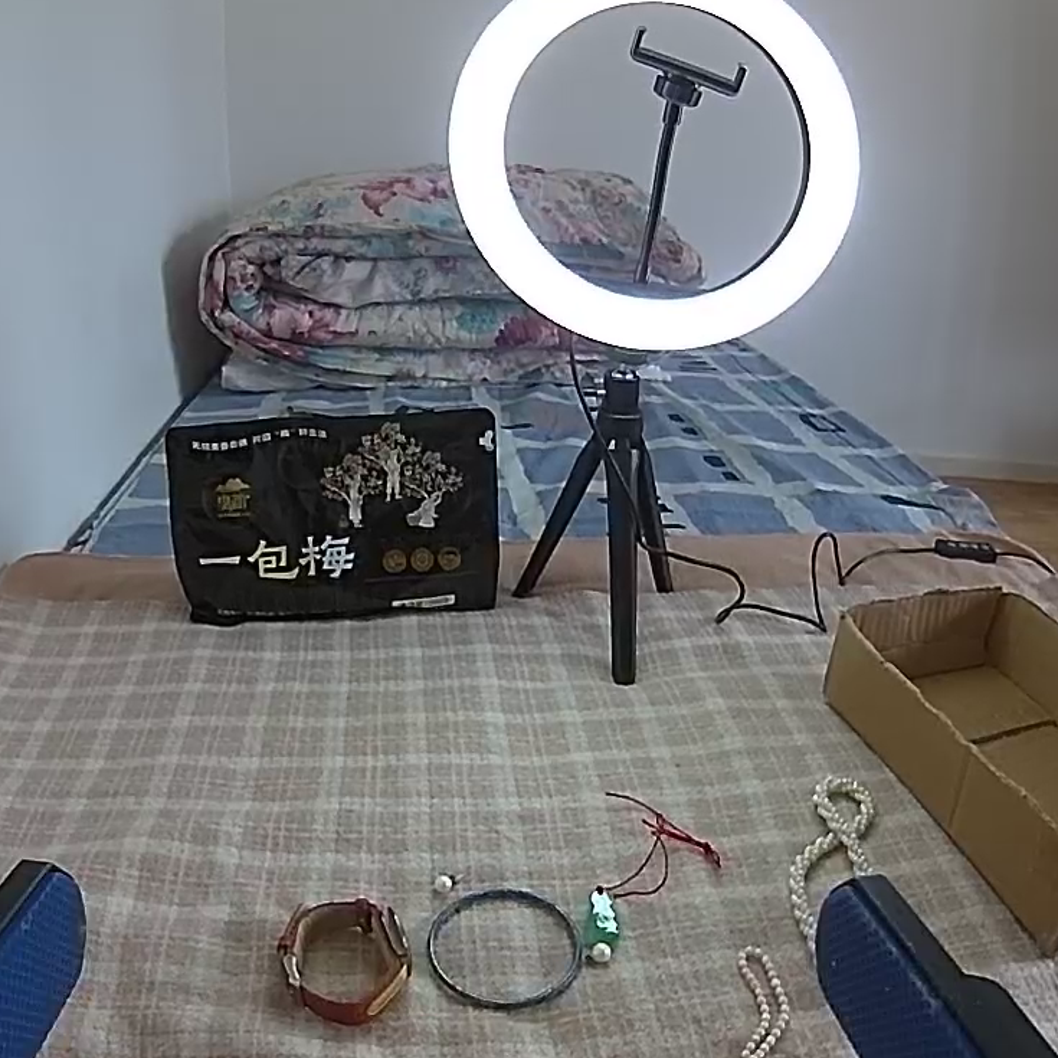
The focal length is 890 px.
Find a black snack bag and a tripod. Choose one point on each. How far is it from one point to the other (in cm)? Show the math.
Black snack bag: pixel (334, 530), depth ≈ 63.0 cm
Tripod: pixel (624, 503), depth ≈ 58.3 cm
Difference in the image plane ≈ 19.9 cm
Depth difference = 63.0 − 58.3 = 4.7 cm
Straight-line distance = √(difference in the image plane² + depth difference²) = √(19.9² + 4.7²) = 20.4 cm
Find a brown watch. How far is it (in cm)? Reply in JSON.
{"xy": [346, 957], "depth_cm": 38.1}
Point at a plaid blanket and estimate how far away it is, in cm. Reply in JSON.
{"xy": [223, 753], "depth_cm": 51.0}
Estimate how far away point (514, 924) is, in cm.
40.1
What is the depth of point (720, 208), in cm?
163.5
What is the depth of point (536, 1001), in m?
0.360
